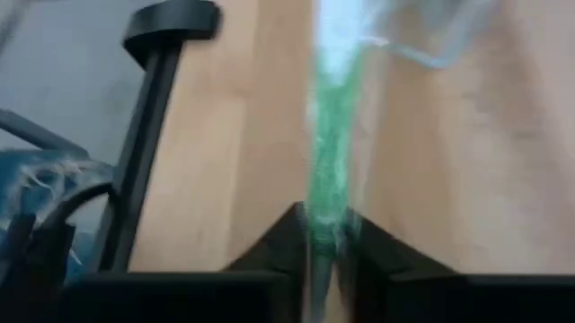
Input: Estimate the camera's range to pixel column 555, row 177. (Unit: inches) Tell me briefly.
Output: The depth of pixel column 555, row 177 is 4.0 in.
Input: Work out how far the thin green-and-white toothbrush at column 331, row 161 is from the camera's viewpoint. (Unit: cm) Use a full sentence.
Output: Looking through the camera, the thin green-and-white toothbrush at column 331, row 161 is about 11.4 cm away.
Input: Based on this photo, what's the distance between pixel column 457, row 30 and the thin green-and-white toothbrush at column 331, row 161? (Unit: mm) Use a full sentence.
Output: Measured point to point, pixel column 457, row 30 and the thin green-and-white toothbrush at column 331, row 161 are 92 mm apart.
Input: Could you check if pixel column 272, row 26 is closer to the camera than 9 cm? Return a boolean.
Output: False
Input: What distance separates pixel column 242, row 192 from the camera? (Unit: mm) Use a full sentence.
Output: Pixel column 242, row 192 lies at roughly 116 mm from the camera.
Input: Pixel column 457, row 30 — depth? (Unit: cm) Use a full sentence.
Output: The estimated depth of pixel column 457, row 30 from the camera is 13.6 cm.
